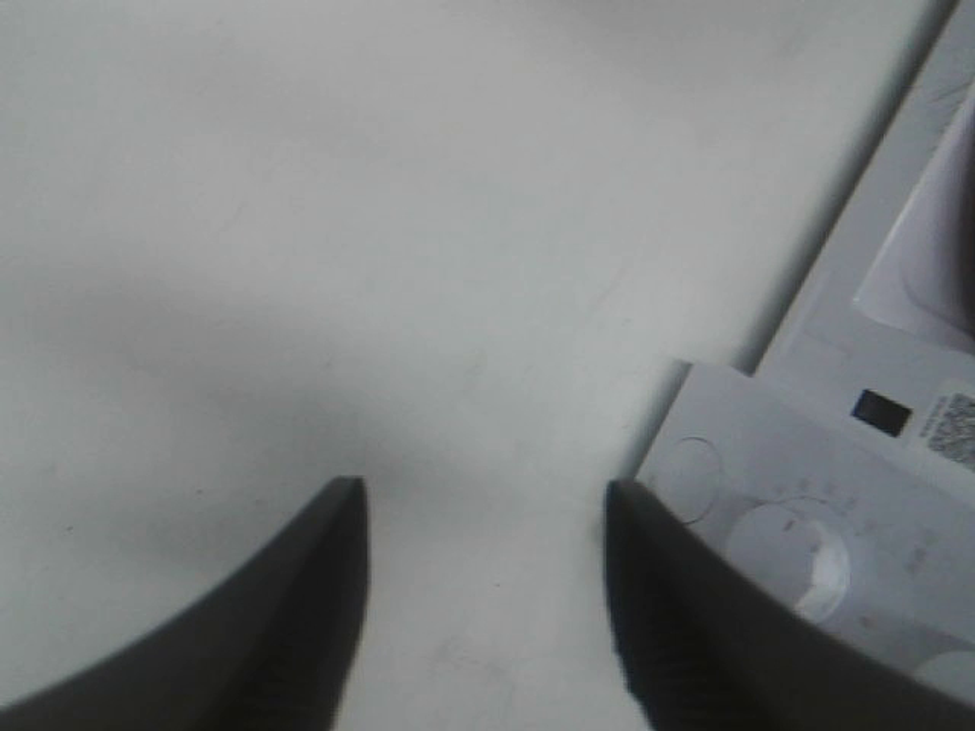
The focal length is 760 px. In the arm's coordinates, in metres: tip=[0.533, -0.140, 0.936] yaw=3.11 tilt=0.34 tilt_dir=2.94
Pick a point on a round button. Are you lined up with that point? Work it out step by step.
Round button: pixel (689, 475)
Going straight down, the gripper lands at: (313, 233)
Gap right in the picture ≈ 0.146 m
Gap up in the picture ≈ -0.109 m
Picture right, in the arm's axes = (cos(yaw), sin(yaw)) = (cos(3.11), sin(3.11)) = (-1.000, 0.032)
Picture up, in the arm's axes = (-sin(yaw), cos(yaw)) = (-0.032, -1.000)
Move = gap right * picture right + gap up * picture up = 0.146 * (-1.000, 0.032) + (-0.109) * (-0.032, -1.000) = (-0.143, 0.114) m
Goal = tip + move = (0.533, -0.140) + (-0.143, 0.114) = (0.390, -0.026) m
Distance to move = sqrt((-0.143)^2 + 0.114^2) = 0.183 m
Lined up (within 0.02 m)? 0.183 >= 0.02, so no
